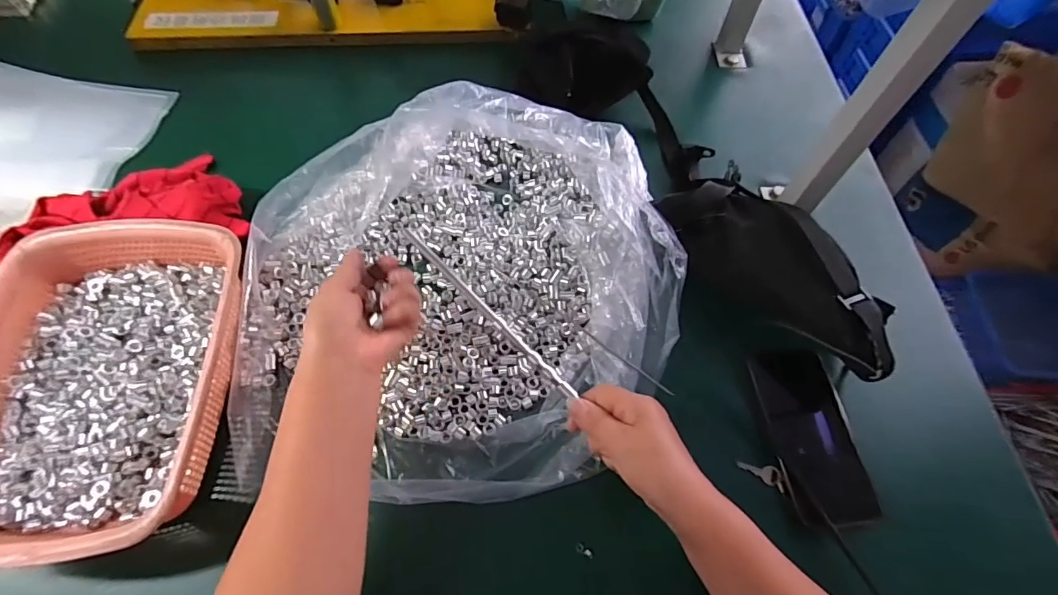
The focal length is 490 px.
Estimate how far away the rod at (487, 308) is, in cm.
42.0
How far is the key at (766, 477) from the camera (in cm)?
45.3
